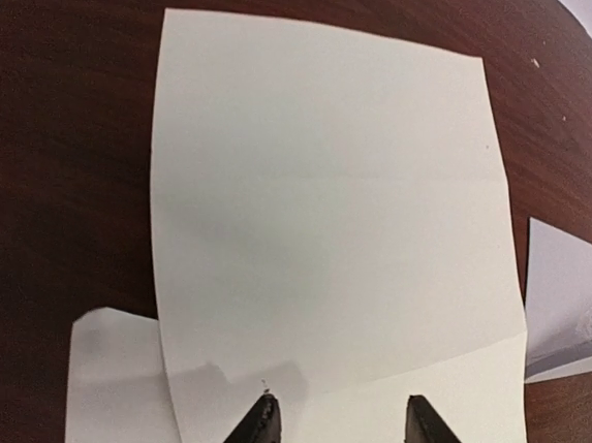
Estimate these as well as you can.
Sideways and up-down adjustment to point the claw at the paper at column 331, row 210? 0.006 meters left, 0.034 meters up
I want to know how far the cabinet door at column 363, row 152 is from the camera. I can't see the cabinet door here.
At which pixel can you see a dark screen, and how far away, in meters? I can't spot any dark screen.
